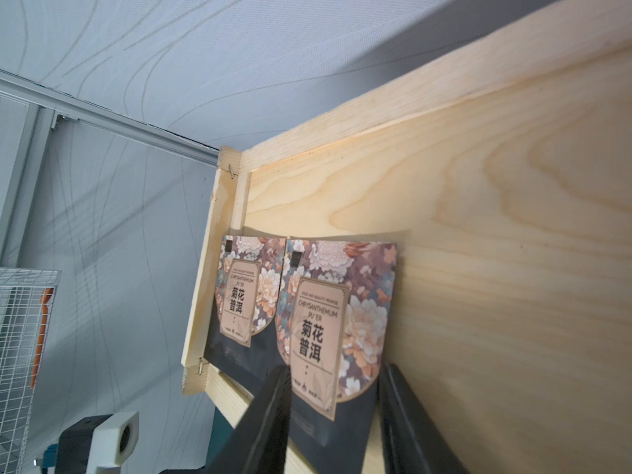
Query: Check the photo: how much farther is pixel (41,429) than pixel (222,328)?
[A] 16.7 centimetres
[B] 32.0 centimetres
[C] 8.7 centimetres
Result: B
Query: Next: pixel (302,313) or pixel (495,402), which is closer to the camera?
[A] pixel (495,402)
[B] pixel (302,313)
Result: A
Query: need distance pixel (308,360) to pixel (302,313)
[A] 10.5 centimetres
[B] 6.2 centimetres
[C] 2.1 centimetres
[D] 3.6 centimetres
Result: C
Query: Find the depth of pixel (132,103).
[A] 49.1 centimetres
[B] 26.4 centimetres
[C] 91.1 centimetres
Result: A
